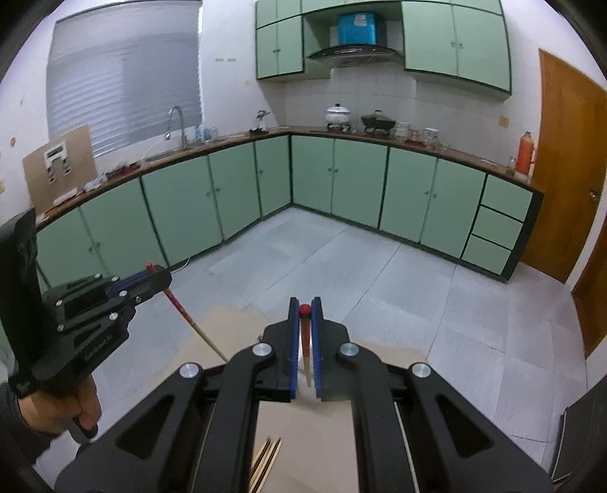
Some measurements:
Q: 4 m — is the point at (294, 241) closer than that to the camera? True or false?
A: true
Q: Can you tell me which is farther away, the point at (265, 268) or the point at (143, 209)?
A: point at (265, 268)
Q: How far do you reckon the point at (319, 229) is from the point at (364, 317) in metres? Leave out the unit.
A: 0.98
